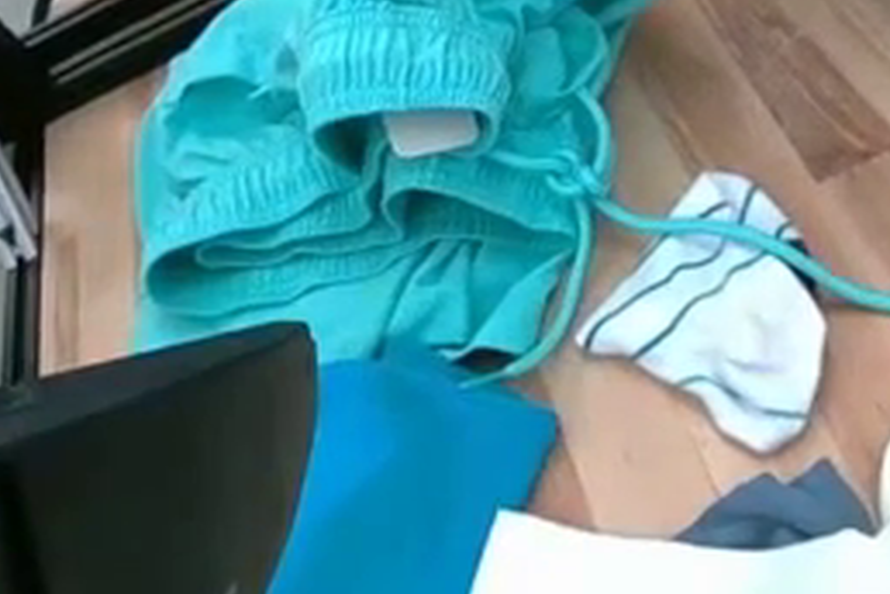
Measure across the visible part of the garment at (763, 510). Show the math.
Real size ≈ 5.4 cm
Endpoints: (692, 524), (855, 493)
Size in pixels = √((855 - 692)² + (524 - 493)²) = 166 px
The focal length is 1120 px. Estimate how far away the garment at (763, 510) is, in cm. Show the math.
Depth = focal length · real size / size in pixels = 1120 · 5.4 / 166 = 36.4 cm
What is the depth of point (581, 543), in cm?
38.1
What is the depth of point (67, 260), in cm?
59.7
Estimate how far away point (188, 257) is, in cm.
50.5
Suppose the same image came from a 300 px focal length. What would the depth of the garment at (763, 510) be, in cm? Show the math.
Depth = focal length · real size / size in pixels = 300 · 5.4 / 166 = 9.8 cm
